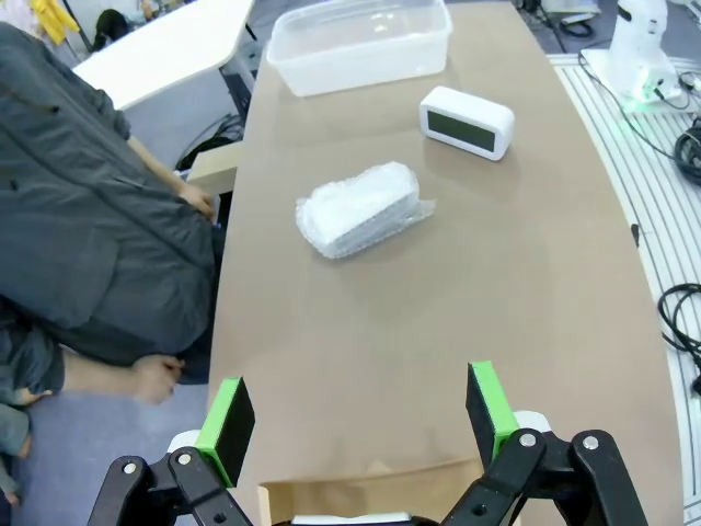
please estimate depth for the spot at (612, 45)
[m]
Approximately 0.658 m.
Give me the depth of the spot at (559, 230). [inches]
Approximately 19.1 in.
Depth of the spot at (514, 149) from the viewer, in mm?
Approximately 556 mm.
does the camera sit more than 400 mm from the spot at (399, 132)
Yes.
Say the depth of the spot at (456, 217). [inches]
Approximately 20.8 in.
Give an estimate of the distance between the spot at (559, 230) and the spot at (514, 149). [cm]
Approximately 15.2 cm.
